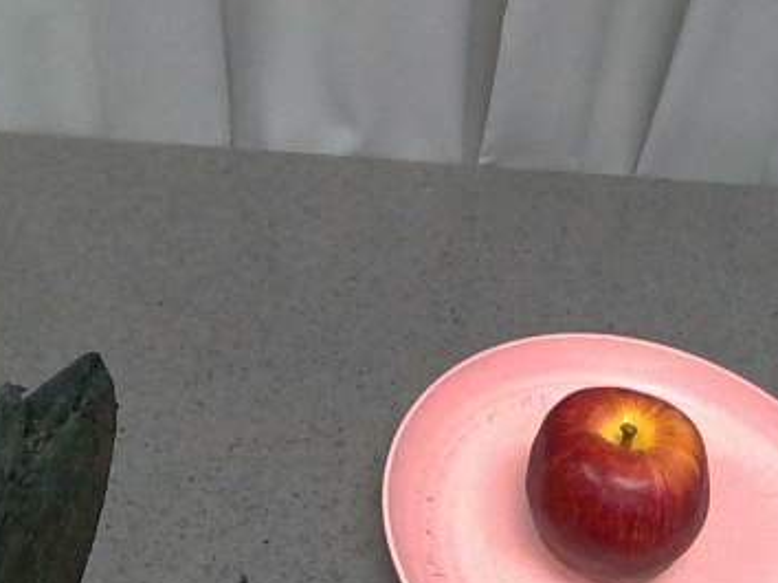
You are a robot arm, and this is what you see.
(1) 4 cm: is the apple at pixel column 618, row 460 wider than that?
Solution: Yes
